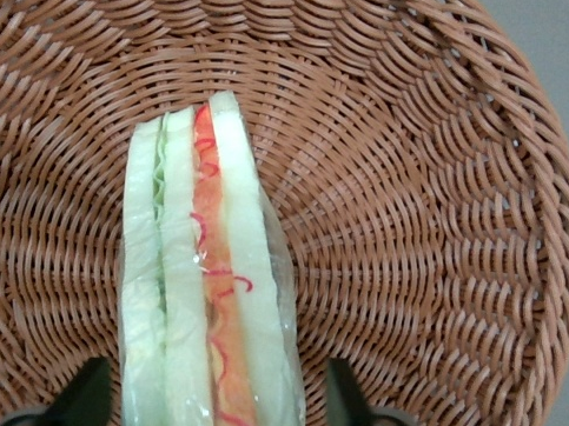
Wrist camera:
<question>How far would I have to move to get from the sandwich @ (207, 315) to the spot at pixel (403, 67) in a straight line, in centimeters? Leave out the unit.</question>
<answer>13.0</answer>
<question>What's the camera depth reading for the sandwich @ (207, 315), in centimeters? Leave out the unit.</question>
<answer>13.2</answer>
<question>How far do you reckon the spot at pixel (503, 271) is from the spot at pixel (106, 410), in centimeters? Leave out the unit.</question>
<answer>16.8</answer>
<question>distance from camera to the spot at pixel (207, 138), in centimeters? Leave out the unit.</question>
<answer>16.6</answer>
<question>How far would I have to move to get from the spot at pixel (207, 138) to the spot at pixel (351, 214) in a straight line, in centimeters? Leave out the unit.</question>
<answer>8.4</answer>
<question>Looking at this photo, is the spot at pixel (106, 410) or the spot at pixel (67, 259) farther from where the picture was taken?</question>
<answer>spot at pixel (67, 259)</answer>
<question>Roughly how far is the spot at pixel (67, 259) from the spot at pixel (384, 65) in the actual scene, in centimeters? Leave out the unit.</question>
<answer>17.1</answer>
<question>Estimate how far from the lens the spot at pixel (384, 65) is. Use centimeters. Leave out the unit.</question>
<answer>19.7</answer>
